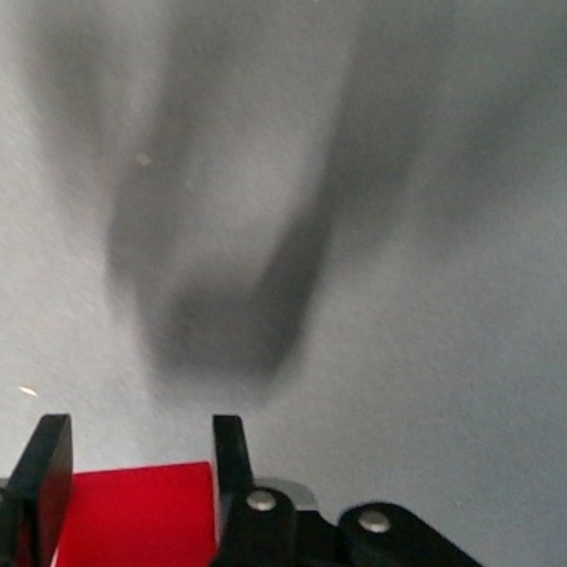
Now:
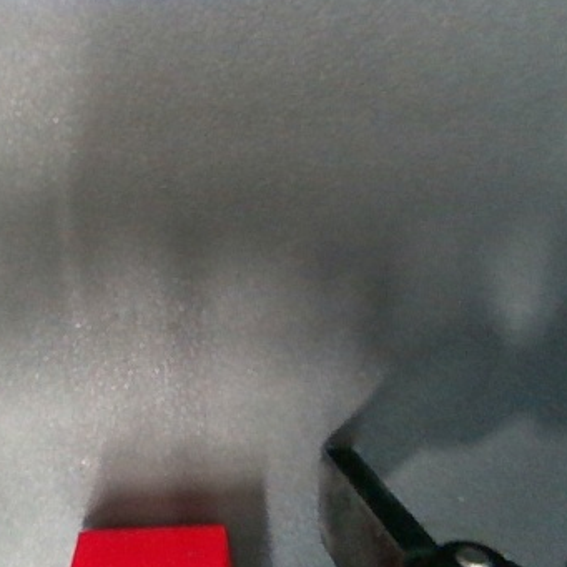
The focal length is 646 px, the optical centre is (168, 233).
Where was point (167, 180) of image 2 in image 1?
[314, 305]
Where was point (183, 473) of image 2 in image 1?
[276, 468]
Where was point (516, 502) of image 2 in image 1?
[488, 507]
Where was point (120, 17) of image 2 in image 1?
[311, 217]
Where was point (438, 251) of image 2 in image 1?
[472, 362]
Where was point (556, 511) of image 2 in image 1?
[512, 514]
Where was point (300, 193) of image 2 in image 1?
[395, 322]
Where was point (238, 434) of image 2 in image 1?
[319, 449]
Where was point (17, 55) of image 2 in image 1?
[240, 228]
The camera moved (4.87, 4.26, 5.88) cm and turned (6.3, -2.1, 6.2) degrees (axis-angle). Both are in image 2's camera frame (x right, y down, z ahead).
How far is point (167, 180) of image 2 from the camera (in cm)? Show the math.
Match in image 1: (314, 305)
Lens distortion: small
Corrected for the turn = (314, 305) rotated by (-6.3, 2.1, -6.2) degrees = (353, 361)
Shift in x = 353 - 167 = 186 px
Pixels from centre = 353 - 168 = 185 px
Depth = (focal length · move right - pixels from centre · move ahead) / shift = (646 · 4.87 - 185 · 5.88) / 186 = (3146.02 - 1087.8) / 186 = 2058.22 / 186 = 11.1 cm
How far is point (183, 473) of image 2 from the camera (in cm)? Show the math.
Match in image 1: (276, 468)
Lens distortion: small
Corrected for the turn = (276, 468) rotated by (-6.3, 2.1, -6.2) degrees = (336, 539)
Shift in x = 336 - 183 = 153 px
Pixels from centre = 336 - 168 = 168 px
Depth = (focal length · move right - pixels from centre · move ahead) / shift = (646 · 4.87 - 168 · 5.88) / 153 = (3146.02 - 987.84) / 153 = 2158.18 / 153 = 14.1 cm
